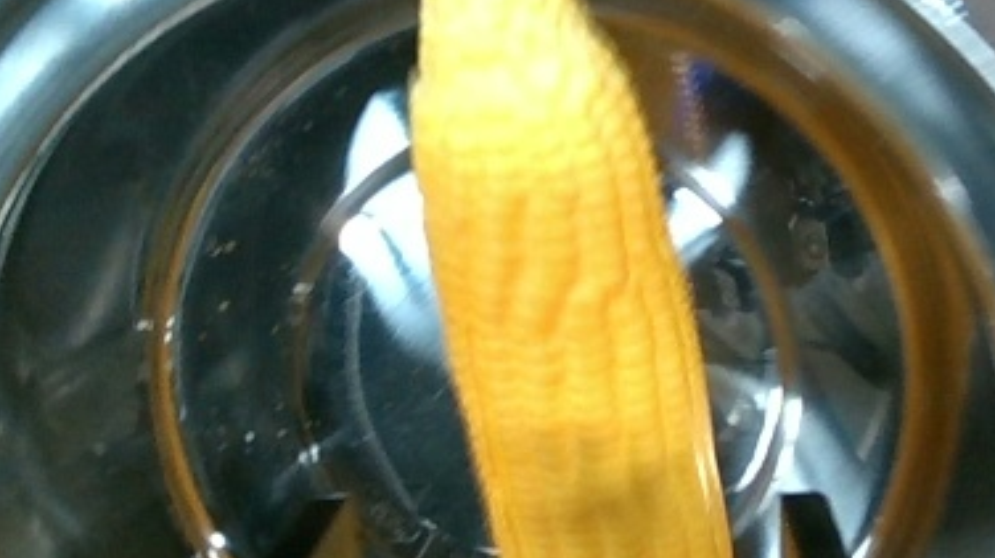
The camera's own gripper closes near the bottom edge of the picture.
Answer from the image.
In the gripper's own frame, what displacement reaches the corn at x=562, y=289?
Left: 2 millimetres, then up: 35 millimetres, then forward: 19 millimetres

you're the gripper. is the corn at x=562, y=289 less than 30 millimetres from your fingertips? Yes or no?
No

